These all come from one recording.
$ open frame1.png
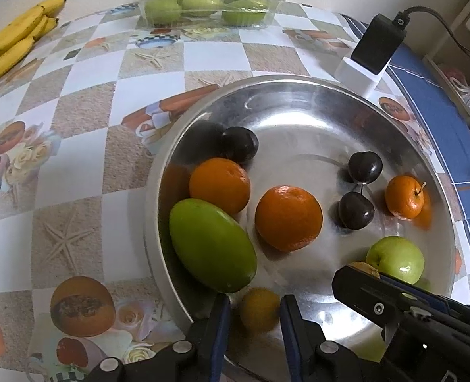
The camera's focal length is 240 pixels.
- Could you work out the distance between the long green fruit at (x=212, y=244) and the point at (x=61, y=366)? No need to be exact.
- Best guess: 5 inches.
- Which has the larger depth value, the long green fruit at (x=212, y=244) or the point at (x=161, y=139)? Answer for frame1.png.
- The point at (x=161, y=139) is further.
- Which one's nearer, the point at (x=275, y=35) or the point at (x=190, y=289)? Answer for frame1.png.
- Looks like the point at (x=190, y=289).
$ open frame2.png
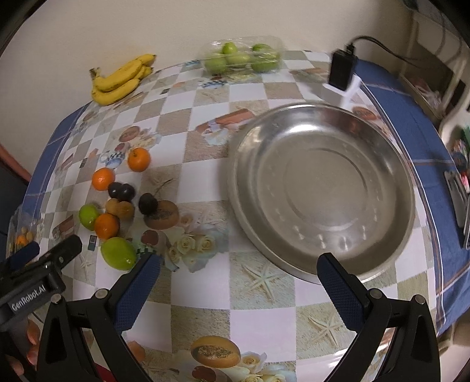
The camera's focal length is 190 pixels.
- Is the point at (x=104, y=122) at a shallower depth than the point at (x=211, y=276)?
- No.
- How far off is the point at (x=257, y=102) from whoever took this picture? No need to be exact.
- It's 11 inches away.
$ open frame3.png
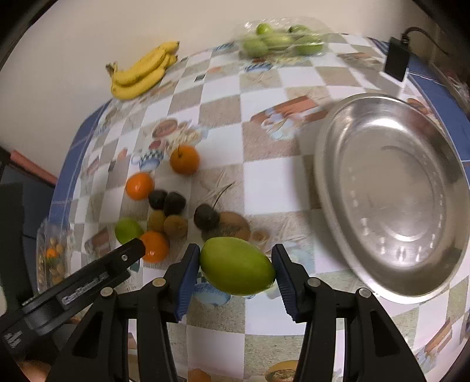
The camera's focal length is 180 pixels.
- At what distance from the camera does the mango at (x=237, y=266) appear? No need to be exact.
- Close to 4 inches.
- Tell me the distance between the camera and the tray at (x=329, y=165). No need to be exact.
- Maybe 6 inches.
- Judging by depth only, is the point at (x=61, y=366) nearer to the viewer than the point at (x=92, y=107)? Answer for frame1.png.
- Yes.
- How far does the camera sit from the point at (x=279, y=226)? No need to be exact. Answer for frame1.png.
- It's 5 inches away.
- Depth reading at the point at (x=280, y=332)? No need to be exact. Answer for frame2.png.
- Somewhere near 6 inches.
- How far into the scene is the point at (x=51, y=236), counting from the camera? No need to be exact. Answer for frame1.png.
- Its depth is about 5 inches.
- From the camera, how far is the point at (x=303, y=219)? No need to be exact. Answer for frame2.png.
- Roughly 8 inches from the viewpoint.
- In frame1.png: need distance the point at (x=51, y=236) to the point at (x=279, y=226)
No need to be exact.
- It's about 6 inches.
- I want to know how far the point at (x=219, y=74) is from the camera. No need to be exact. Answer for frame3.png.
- About 11 inches from the camera.
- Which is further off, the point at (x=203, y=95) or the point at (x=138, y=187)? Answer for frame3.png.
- The point at (x=203, y=95) is further.
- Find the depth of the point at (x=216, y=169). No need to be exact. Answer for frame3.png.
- Somewhere near 8 inches.
